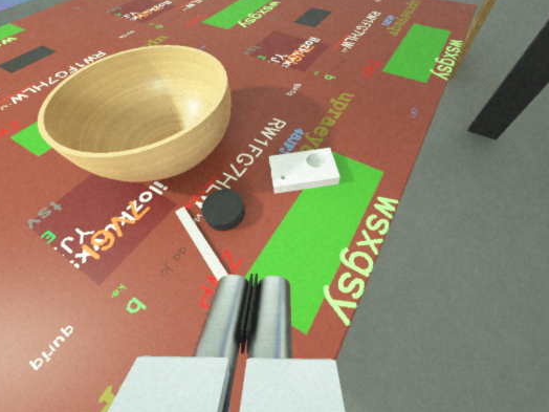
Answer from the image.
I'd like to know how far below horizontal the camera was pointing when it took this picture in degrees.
59
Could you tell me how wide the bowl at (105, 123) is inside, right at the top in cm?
17
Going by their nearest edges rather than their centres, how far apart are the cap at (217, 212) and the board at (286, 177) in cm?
3
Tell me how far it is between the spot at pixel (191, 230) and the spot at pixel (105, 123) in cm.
18
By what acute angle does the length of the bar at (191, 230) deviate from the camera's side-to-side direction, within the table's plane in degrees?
53
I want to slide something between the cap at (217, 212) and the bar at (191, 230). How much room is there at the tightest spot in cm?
1
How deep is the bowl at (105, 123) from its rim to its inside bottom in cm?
8
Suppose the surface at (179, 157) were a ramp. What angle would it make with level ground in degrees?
81
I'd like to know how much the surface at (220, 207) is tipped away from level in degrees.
0
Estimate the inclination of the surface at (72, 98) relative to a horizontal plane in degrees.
86
